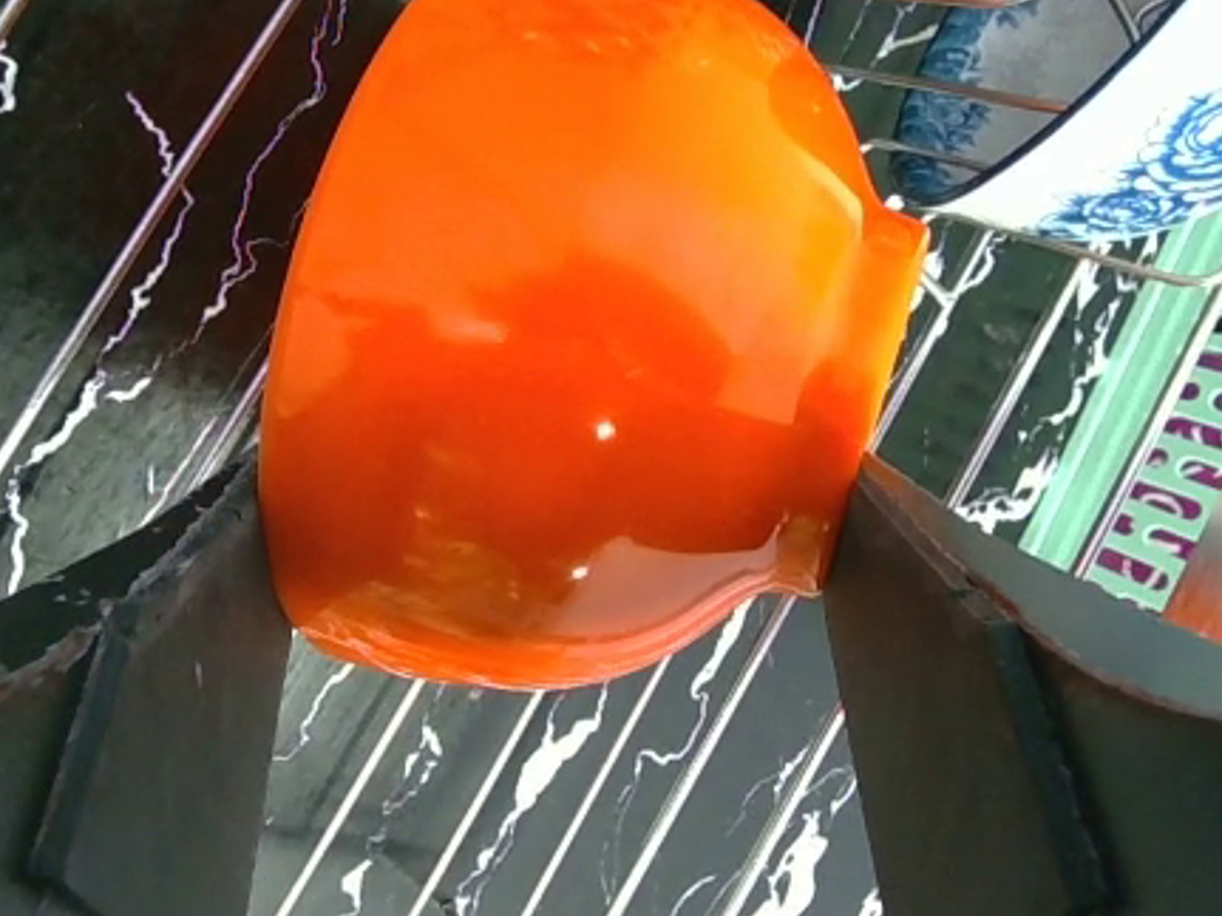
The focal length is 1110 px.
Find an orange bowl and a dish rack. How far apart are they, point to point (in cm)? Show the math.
Orange bowl: pixel (605, 273), depth ≈ 11.1 cm
Dish rack: pixel (764, 903), depth ≈ 34.4 cm
Difference across the image ≈ 19.5 cm
Depth difference = 34.4 − 11.1 = 23.3 cm
Total distance = √(difference across the image² + depth difference²) = √(19.5² + 23.3²) = 30.4 cm
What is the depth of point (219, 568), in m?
0.104
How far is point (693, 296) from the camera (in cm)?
11.5
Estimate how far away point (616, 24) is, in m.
0.122
